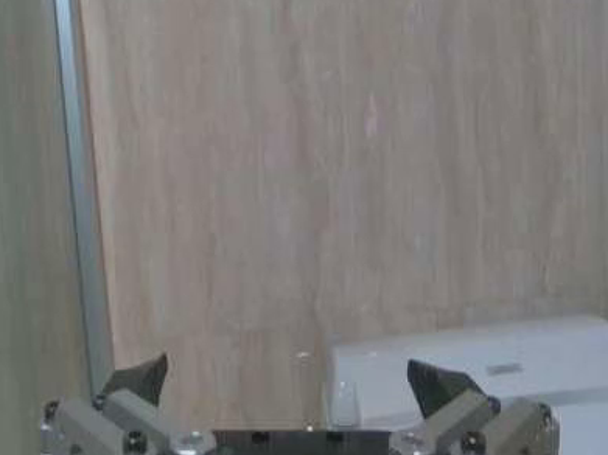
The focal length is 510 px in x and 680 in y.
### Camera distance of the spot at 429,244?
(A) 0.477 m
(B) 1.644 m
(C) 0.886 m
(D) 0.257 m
(C)

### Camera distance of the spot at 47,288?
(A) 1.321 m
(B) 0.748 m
(B)

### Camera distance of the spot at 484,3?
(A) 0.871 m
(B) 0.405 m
(A)

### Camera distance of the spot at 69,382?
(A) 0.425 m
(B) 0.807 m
(B)

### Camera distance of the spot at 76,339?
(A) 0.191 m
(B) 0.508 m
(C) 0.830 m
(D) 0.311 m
(C)

